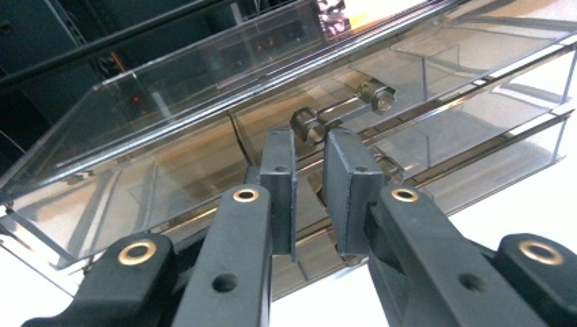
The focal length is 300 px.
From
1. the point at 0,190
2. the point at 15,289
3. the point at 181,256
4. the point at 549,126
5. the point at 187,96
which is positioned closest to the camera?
the point at 181,256

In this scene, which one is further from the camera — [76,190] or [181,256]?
[76,190]

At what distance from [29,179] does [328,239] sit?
11.4 centimetres

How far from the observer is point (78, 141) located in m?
0.139

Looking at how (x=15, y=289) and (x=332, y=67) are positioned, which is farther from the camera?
(x=15, y=289)

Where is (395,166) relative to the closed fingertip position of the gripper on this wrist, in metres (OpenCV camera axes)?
(0.030, -0.001, -0.001)

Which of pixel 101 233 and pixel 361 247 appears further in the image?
pixel 101 233

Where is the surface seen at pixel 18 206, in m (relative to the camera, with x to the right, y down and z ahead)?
(-0.083, 0.013, 0.090)

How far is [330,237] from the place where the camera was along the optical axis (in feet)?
0.448

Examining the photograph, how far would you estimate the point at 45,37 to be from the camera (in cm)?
105.0

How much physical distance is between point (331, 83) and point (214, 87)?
0.406 feet

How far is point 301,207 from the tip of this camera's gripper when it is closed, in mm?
16

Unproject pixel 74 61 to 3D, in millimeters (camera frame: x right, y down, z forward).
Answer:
(-652, -309, 891)

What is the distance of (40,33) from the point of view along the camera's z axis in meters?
1.040

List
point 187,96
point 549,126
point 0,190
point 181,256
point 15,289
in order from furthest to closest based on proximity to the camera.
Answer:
point 15,289
point 187,96
point 549,126
point 0,190
point 181,256

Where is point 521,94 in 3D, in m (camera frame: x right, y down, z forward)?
(0.102, -0.030, 0.128)

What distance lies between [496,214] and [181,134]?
0.508 feet

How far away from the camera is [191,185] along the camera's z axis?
106mm

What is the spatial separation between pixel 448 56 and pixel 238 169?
0.087m

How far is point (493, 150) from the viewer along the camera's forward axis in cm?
13.9

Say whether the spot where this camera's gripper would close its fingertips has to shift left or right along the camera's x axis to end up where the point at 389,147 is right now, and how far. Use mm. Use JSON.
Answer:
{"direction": "right", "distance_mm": 32}

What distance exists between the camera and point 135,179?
9.8 centimetres

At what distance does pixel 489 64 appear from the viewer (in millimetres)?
116

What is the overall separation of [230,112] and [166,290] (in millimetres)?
57

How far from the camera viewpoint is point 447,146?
0.130 meters

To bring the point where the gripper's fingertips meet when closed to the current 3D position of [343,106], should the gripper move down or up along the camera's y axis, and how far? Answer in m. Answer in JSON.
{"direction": "up", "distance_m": 0.021}

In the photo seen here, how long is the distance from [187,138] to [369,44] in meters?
0.068
